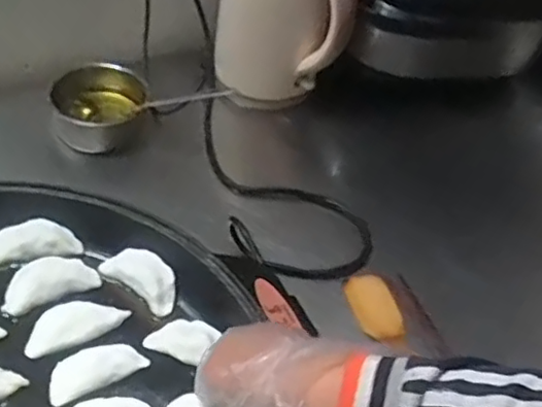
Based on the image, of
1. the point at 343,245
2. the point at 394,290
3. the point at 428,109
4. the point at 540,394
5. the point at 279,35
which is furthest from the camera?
the point at 428,109

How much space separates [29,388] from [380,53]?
65.8 centimetres

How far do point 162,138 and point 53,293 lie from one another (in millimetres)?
366

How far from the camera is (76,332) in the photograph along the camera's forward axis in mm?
593

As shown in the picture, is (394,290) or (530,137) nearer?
(394,290)

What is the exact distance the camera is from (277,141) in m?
1.052

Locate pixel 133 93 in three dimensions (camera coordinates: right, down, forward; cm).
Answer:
(-19.8, -15.6, 93.0)

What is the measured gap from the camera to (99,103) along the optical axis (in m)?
0.937

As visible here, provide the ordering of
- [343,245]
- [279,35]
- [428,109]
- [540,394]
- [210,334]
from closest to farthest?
[540,394] → [210,334] → [343,245] → [279,35] → [428,109]

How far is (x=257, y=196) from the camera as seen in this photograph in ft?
2.796

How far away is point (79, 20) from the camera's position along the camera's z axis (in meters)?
0.931

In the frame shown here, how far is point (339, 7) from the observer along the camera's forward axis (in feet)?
2.869

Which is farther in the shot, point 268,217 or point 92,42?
point 92,42

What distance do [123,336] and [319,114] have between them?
0.546 metres

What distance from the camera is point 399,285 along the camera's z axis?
0.758 metres

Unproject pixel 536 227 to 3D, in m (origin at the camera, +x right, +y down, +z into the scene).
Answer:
(0.442, 0.045, 1.158)

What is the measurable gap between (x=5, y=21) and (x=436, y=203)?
748mm

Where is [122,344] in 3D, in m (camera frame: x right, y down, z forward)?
(-0.140, 0.132, 0.585)

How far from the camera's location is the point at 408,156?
111.0cm

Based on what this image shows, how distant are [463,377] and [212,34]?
28.69 inches

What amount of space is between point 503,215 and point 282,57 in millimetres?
488

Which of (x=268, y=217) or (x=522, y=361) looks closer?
(x=268, y=217)

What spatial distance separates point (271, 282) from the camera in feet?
2.064
